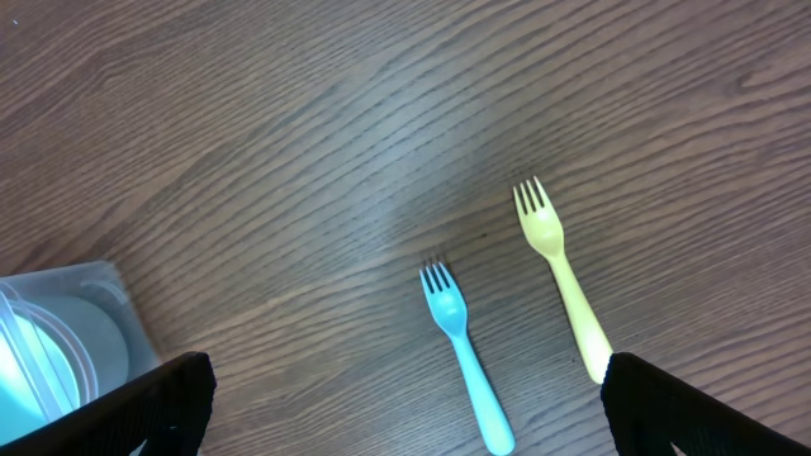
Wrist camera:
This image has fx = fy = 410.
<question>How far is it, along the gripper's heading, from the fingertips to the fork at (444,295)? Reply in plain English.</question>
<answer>The fork at (444,295) lies ahead of the gripper tips, along the gripper axis, by 6.9 in.</answer>
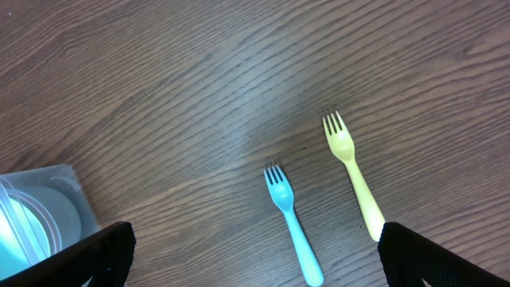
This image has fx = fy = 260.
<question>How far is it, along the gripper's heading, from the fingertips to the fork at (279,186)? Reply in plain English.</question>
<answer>The fork at (279,186) lies ahead of the gripper tips, along the gripper axis, by 6.9 in.</answer>
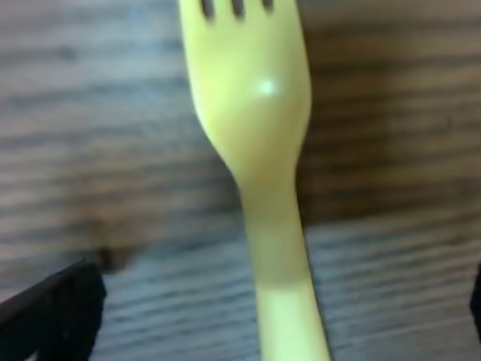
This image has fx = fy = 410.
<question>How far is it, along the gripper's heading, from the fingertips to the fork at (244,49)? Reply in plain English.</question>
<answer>The fork at (244,49) lies ahead of the gripper tips, along the gripper axis, by 0.5 in.</answer>
